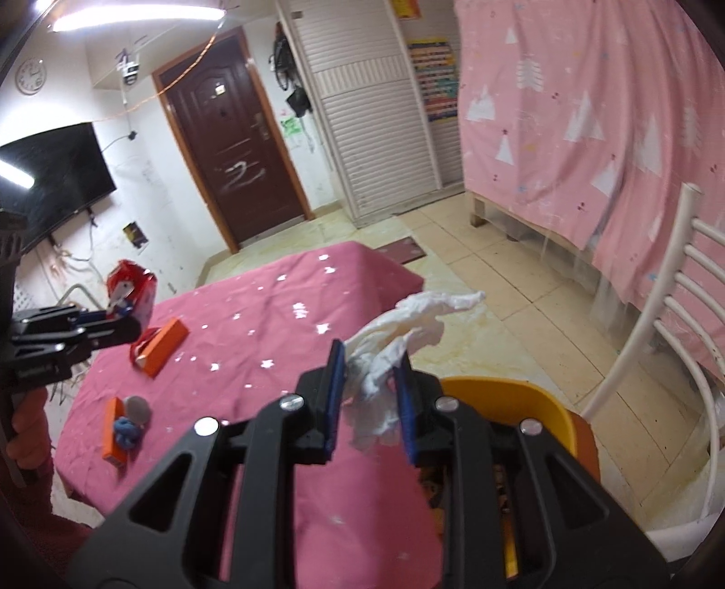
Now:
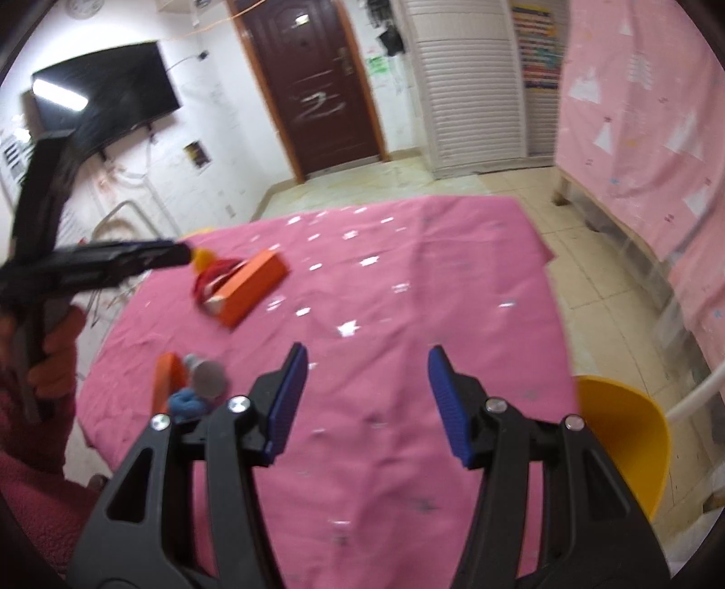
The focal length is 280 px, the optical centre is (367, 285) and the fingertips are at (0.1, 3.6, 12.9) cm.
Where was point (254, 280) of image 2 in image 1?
[164, 341]
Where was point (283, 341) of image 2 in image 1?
[182, 379]
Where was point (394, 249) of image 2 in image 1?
[253, 304]
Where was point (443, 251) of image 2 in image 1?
[284, 299]
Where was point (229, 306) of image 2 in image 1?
[149, 361]
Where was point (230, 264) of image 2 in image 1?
[151, 332]
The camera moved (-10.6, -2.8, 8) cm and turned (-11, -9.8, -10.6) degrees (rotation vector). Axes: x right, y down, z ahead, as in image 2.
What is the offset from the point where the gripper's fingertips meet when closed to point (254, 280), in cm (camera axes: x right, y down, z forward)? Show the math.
Same point in image 1: (164, 341)
Lens distortion: too large to triangulate
Estimated depth ~ 26.0 cm
Right of the camera ~ -11.1 cm
Down from the camera ~ -0.5 cm
From the fingertips = (right, down, depth) - fingertips = (-11.1, -0.5, 26.0) - (0.1, 3.6, 12.9) = (-11.2, -4.1, 13.1) cm
Would the fingertips close on that exact spot? no
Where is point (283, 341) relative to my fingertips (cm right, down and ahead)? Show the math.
Same point in image 1: (182, 379)
Lens distortion: too large to triangulate
Estimated depth ~ 21.9 cm
Right of the camera ~ -6.9 cm
Down from the camera ~ 4.6 cm
From the fingertips = (right, down, depth) - fingertips = (-6.9, 4.6, 21.9) - (0.1, 3.6, 12.9) = (-7.0, 1.0, 9.0) cm
Would the fingertips close on that exact spot? no
